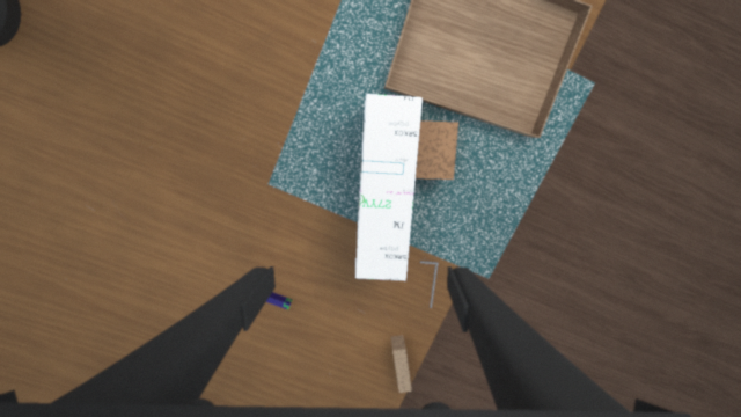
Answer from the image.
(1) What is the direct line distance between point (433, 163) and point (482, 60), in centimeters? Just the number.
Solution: 14.2
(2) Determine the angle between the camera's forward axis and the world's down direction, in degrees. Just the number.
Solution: 12
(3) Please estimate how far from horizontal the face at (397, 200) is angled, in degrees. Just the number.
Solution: 0
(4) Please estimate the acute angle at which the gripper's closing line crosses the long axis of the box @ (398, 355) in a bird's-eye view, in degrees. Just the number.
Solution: 82
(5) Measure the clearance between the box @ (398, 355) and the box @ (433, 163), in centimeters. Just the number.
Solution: 22.4
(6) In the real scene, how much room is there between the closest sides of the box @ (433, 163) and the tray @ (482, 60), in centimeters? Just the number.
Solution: 1.4
